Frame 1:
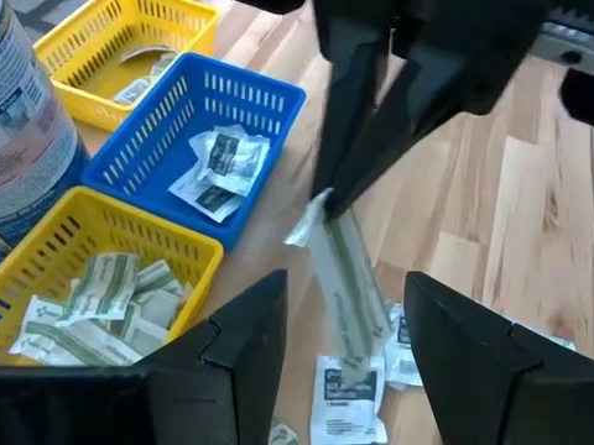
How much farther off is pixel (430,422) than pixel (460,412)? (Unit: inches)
7.3in
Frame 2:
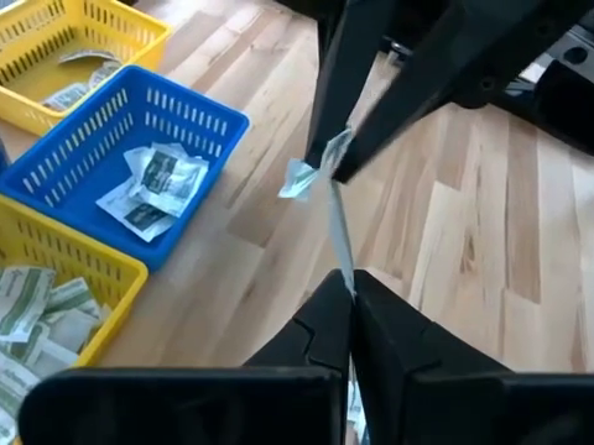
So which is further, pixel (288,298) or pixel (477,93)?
pixel (288,298)
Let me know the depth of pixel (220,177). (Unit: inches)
14.7in
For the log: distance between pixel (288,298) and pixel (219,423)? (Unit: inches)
11.4in
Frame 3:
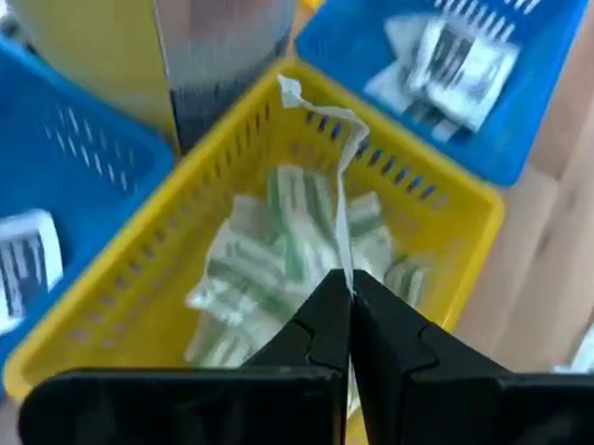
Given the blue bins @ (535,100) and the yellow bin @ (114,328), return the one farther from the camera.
the blue bins
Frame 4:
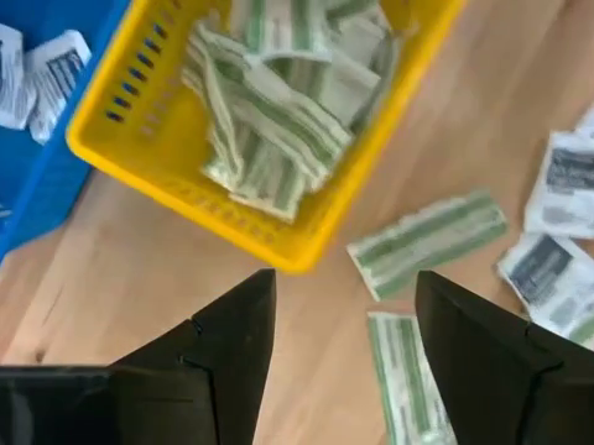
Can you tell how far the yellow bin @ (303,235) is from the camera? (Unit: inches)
7.1in
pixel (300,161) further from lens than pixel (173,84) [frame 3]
yes
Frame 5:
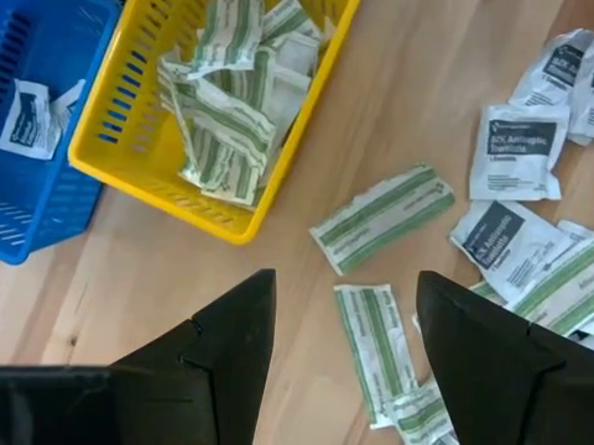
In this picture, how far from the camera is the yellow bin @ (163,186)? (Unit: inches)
9.1in
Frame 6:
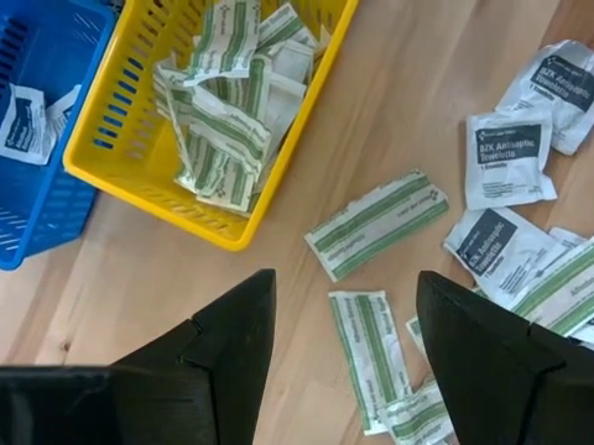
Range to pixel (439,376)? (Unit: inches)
3.6in
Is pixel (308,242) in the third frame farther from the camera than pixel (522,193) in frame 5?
no
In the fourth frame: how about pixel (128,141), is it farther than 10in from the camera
no
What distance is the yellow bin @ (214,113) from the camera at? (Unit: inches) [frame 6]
8.4in
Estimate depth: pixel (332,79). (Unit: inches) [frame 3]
6.6in
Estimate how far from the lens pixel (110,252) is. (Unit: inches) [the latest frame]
10.8in
